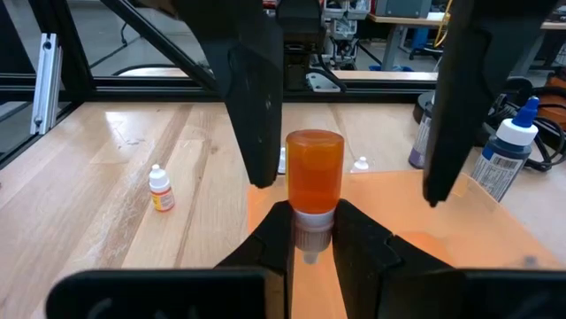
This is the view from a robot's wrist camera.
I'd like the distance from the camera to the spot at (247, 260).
6.1 cm.
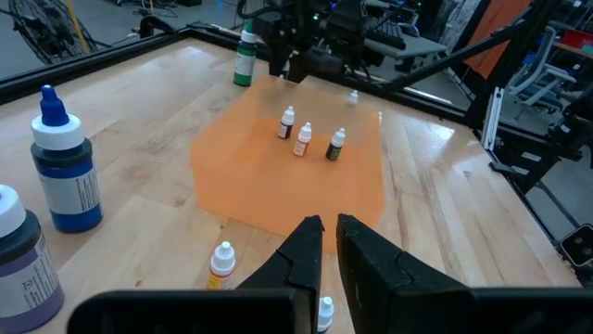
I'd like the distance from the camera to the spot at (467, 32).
459.4 cm.
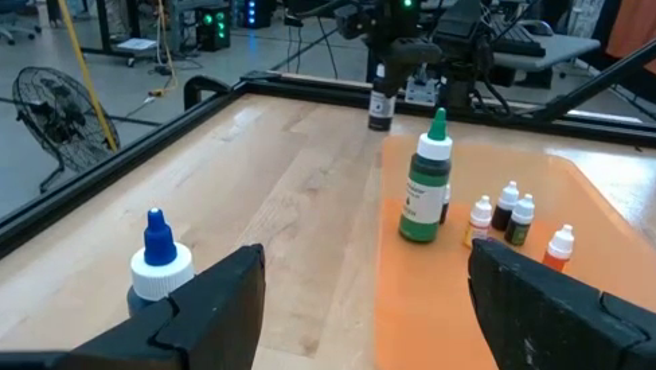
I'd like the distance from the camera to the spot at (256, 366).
26.6 cm.
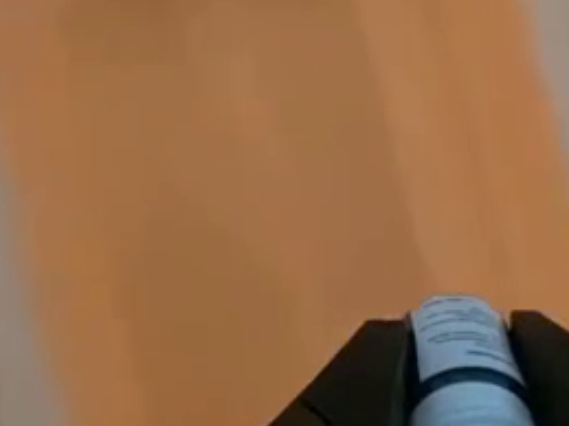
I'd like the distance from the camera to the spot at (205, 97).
30.3 cm.
